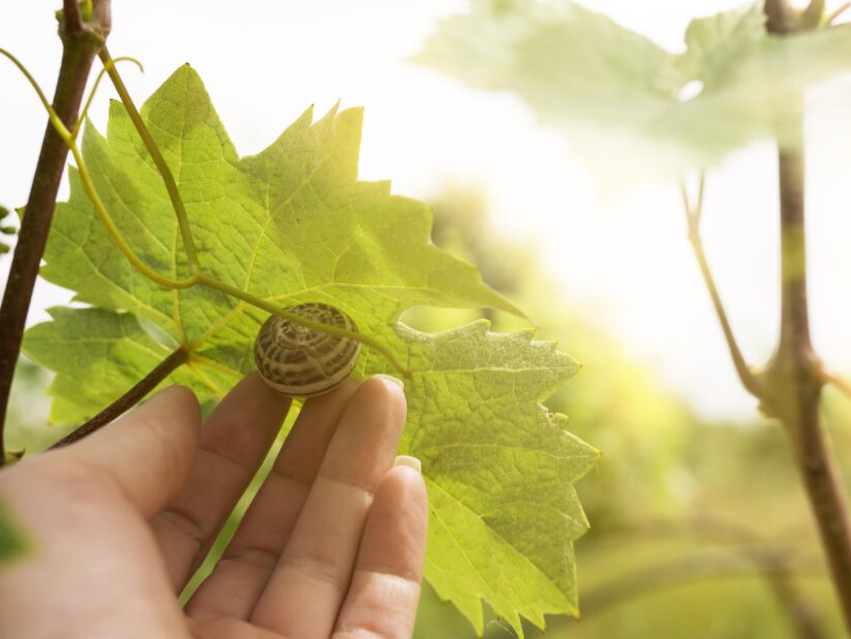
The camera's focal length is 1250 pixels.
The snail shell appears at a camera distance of 36.1 centimeters.
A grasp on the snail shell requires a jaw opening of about 2.6 centimeters.
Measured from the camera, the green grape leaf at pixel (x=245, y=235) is 35.6 centimeters away.
